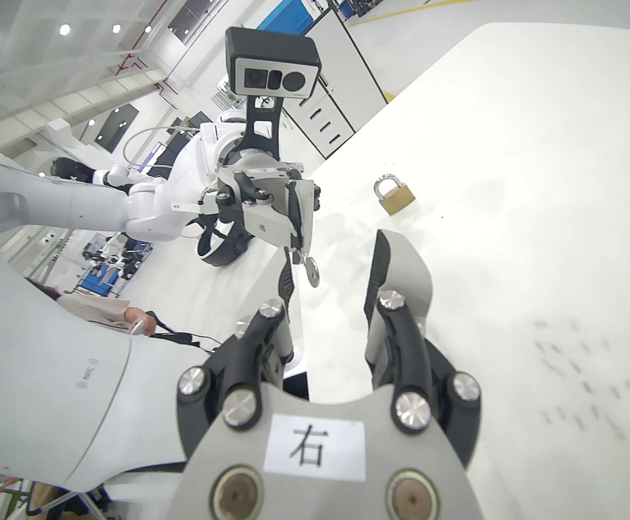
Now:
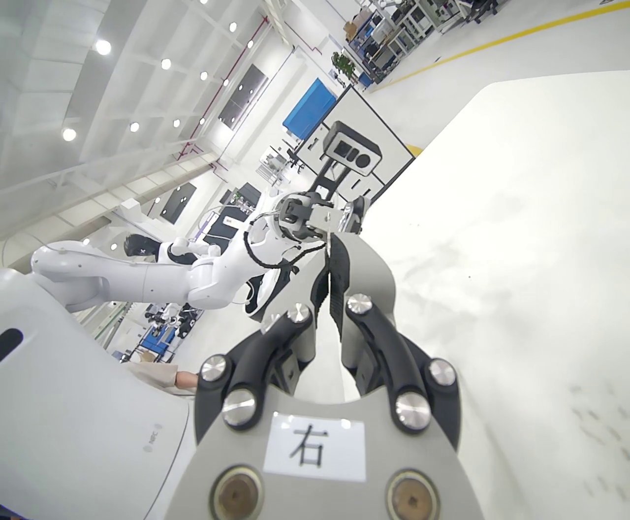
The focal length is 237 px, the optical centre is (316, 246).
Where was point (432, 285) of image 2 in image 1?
[400, 221]
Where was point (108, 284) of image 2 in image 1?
[26, 204]
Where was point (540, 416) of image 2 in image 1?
[500, 343]
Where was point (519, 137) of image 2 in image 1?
[509, 77]
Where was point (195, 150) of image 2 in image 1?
[137, 65]
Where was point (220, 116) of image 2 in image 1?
[171, 25]
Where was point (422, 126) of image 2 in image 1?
[399, 73]
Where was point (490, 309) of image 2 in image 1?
[458, 244]
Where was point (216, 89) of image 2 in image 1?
out of view
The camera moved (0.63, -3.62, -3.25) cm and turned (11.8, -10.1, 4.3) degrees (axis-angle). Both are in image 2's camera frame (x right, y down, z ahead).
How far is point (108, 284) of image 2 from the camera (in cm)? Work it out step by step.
Match in image 1: (26, 204)
Lens distortion: too large to triangulate
Estimated depth: about 47.5 cm
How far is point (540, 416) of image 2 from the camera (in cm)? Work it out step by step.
Match in image 1: (500, 343)
Lens distortion: too large to triangulate
Estimated depth: about 16.8 cm
